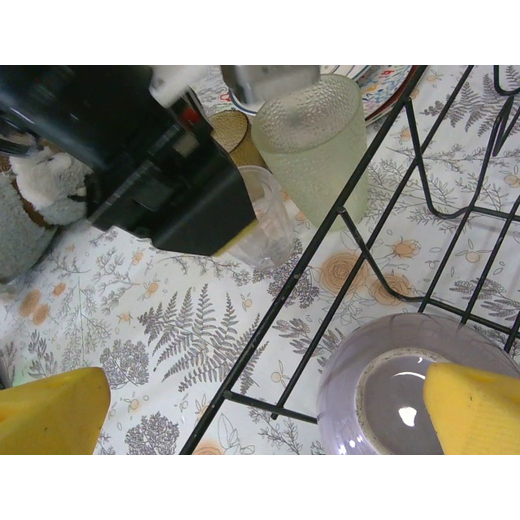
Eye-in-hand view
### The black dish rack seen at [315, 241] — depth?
around 6.5 inches

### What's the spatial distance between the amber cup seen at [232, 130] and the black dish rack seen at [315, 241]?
around 7.5 inches

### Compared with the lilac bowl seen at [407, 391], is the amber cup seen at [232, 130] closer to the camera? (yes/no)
no

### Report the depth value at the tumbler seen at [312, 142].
around 8.1 inches

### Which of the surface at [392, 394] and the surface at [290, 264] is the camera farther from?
the surface at [290, 264]

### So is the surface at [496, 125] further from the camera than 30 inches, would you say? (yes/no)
no

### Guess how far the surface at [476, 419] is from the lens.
around 2.9 inches

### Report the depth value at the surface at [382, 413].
around 5.6 inches

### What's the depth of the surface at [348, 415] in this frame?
around 5.8 inches

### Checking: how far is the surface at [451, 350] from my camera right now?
around 5.7 inches

